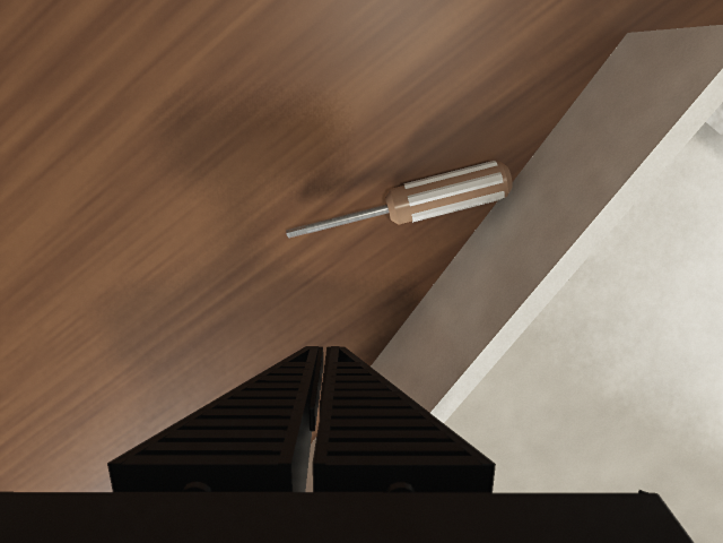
Prompt: Which has more distance from the camera: the screwdriver at [430, 197] or the bin at [618, 319]? Tell me briefly.
Response: The bin, it's more distant.

Prompt: Please determine how far apart the screwdriver at [430, 197] and the point at [508, 281] are. Answer in centimetres. Round it. Tell me briefly.
Response: Estimated: 6 cm.

Prompt: I need the actual distance from the point at [294, 28] to the bin at [618, 319], not the on-screen one. Answer in centimetres. Round it. Tell me briefly.
Response: ~23 cm

